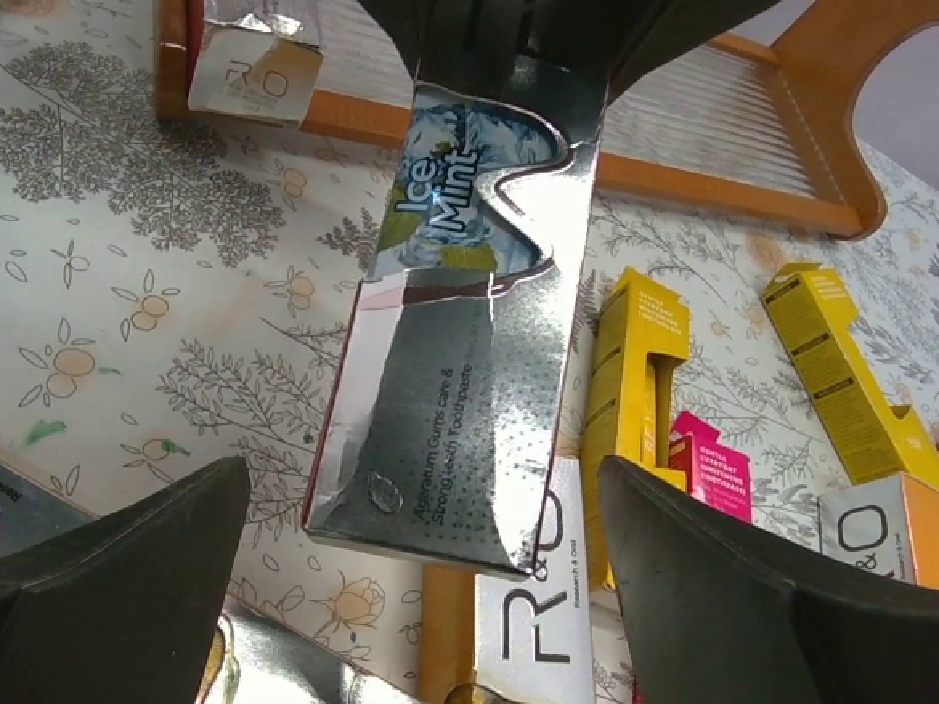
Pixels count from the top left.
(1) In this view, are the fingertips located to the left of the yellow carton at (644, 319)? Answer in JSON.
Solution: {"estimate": true}
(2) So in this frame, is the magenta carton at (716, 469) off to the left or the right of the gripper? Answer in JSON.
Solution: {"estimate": "right"}
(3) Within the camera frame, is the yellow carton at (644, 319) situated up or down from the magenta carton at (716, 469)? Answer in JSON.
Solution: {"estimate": "up"}
